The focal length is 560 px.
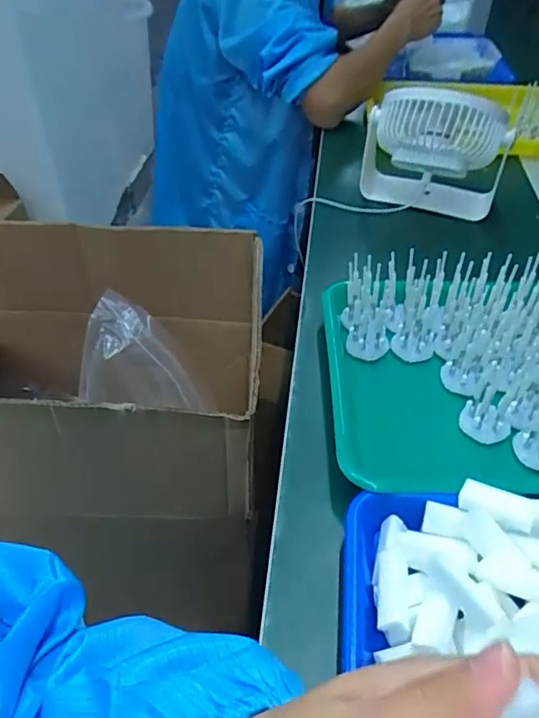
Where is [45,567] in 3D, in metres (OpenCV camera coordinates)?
(-0.133, 0.124, 0.331)

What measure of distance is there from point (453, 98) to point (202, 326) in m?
0.481

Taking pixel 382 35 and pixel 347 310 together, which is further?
pixel 382 35

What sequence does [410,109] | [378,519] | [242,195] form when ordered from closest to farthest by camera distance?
[378,519] < [410,109] < [242,195]

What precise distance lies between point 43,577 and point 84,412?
0.238m

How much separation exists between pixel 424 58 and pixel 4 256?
851 millimetres

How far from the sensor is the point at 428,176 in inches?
27.82

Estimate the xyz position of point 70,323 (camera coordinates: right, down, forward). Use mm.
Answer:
(-331, -59, 926)

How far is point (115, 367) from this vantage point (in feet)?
2.546

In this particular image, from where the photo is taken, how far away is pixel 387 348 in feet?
1.670

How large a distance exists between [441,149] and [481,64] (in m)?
0.465

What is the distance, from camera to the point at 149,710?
205 mm

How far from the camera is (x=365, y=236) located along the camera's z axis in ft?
2.393

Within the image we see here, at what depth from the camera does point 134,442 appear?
56.5cm

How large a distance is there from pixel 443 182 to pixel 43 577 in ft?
2.109

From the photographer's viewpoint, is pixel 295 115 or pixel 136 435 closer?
pixel 136 435

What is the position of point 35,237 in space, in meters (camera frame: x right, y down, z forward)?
(-0.332, -0.173, 0.789)

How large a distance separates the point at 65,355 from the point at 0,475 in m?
0.350

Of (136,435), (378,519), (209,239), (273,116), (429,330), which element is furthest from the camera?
(273,116)

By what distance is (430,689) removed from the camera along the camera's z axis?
0.169 m

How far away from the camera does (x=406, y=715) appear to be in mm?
166

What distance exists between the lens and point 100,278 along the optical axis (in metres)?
0.849

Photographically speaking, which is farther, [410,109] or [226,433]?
[410,109]
